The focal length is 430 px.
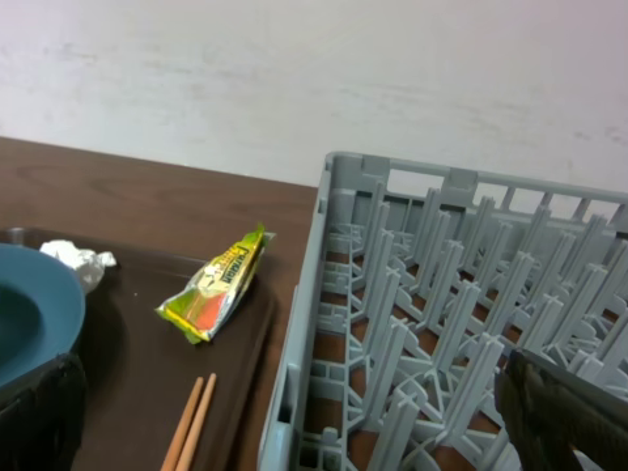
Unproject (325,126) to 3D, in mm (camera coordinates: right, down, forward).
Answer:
(14, -147, 573)

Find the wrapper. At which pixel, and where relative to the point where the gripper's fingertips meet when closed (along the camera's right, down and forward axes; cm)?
(213, 284), offset (-8.1, 0.8, 27.1)

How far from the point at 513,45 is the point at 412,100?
12.5cm

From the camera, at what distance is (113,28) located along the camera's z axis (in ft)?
1.775

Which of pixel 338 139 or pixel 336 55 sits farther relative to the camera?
pixel 338 139

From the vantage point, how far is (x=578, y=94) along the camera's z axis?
1.722 ft

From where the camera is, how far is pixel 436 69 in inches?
20.72

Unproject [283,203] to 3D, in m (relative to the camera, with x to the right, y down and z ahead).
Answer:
(-0.041, -0.042, 0.553)

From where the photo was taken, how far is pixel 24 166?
550 mm

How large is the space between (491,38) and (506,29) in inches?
0.72

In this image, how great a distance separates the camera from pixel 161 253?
1.312ft

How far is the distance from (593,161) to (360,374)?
450 millimetres

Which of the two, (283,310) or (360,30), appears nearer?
(283,310)

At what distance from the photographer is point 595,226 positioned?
431mm

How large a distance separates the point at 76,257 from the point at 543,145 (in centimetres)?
54.8

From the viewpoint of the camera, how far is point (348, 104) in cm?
55.6

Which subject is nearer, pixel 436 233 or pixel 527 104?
pixel 436 233

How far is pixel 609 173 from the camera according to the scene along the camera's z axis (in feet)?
1.849
